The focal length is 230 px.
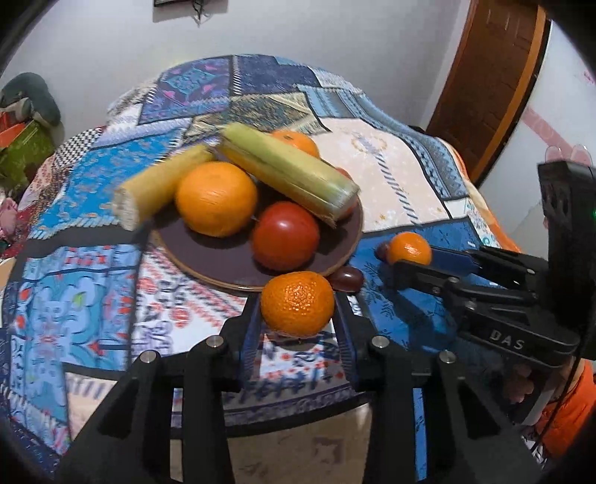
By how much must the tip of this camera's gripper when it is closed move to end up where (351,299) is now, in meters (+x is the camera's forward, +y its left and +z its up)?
(0.039, -0.041, -0.011)

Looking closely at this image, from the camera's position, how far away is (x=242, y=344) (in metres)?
0.078

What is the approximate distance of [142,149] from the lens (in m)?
0.286

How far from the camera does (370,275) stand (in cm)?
18.5

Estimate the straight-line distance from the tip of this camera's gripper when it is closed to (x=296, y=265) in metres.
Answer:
0.034

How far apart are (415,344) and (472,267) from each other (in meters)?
0.075

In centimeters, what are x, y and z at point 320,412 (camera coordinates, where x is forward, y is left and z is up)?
(10.1, -1.2, -9.6)

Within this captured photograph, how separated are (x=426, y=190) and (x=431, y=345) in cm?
20.0

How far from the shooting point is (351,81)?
4.426 ft

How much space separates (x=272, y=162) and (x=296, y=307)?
0.103m

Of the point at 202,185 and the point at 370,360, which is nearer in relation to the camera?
the point at 370,360

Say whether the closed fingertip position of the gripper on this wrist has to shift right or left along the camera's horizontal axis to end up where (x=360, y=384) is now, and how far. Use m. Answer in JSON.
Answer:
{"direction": "right", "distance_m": 0.020}

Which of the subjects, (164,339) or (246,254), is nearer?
(164,339)

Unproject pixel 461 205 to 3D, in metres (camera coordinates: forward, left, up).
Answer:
(0.264, -0.231, 0.049)

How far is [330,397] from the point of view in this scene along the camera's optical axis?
0.358 feet

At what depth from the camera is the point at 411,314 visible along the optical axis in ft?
0.540

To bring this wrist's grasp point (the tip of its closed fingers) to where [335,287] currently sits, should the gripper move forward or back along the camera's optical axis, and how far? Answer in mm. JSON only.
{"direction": "forward", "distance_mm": 37}

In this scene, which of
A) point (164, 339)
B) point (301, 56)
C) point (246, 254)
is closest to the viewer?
point (164, 339)

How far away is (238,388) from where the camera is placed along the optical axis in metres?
0.064

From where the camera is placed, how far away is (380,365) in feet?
0.221

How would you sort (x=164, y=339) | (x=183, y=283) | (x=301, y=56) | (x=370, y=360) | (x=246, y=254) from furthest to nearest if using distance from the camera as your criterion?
1. (x=301, y=56)
2. (x=246, y=254)
3. (x=183, y=283)
4. (x=164, y=339)
5. (x=370, y=360)

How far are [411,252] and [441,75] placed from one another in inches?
90.62

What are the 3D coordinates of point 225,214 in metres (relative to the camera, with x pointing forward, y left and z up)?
(0.153, 0.051, 0.018)

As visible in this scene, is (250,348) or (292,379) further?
(292,379)

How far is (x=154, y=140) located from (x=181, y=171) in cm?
25.0

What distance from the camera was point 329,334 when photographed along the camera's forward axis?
143 millimetres

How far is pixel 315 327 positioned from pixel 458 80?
229.1cm
